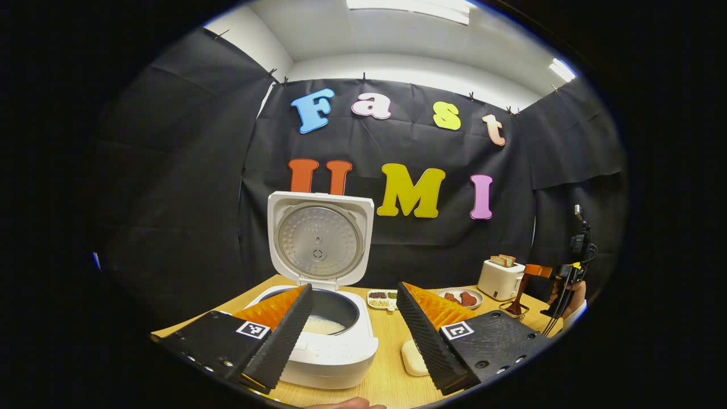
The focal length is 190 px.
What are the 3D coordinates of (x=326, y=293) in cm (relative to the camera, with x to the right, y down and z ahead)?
(-8.0, 22.2, 36.2)

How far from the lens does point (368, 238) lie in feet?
1.19

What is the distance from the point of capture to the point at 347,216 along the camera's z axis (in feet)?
1.16

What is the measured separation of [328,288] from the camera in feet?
1.23

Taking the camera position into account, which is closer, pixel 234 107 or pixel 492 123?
pixel 234 107

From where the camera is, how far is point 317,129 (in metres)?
0.85

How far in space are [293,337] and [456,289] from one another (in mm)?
733

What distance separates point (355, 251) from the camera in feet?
1.21

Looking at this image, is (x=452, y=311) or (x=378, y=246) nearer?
(x=452, y=311)

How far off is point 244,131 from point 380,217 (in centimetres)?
87.3

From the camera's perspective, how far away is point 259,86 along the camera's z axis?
28.02 inches

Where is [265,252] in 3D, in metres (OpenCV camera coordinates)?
(-0.482, 0.257, 0.794)

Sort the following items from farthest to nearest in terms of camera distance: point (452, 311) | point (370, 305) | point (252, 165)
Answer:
point (252, 165) > point (370, 305) > point (452, 311)

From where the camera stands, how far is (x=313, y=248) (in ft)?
1.21

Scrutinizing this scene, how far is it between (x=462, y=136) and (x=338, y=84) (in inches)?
32.08

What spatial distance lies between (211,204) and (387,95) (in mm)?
1115

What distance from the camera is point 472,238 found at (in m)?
0.83

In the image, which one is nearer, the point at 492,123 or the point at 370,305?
the point at 370,305

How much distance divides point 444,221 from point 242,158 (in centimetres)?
109.1

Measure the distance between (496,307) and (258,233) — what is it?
1.09 m

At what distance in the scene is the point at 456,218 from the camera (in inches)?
33.11

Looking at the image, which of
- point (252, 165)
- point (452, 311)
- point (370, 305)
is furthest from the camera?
point (252, 165)

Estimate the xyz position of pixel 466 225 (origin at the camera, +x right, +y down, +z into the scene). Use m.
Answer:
(0.546, 0.107, 0.837)
